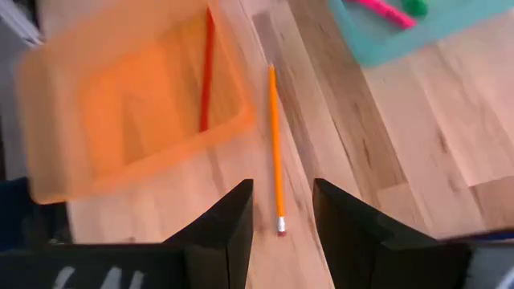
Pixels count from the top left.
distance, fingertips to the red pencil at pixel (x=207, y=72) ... 0.243 m.
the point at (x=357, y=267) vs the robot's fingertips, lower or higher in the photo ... Lower.
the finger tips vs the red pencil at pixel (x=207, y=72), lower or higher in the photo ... Lower.
